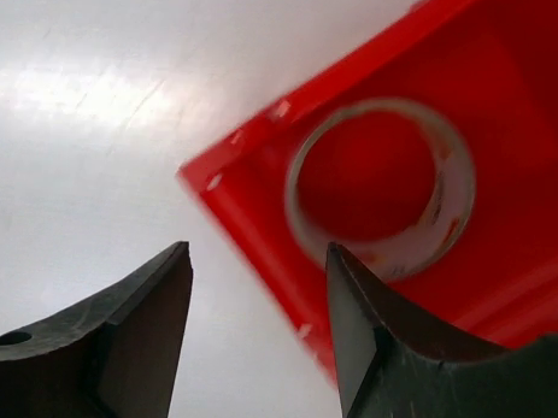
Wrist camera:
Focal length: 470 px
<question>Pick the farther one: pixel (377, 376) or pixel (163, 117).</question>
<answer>pixel (163, 117)</answer>
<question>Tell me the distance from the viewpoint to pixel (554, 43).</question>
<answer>roughly 18.6 centimetres</answer>
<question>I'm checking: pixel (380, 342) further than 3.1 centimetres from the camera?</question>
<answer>yes</answer>
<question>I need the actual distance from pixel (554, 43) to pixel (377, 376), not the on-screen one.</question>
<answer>roughly 17.2 centimetres</answer>
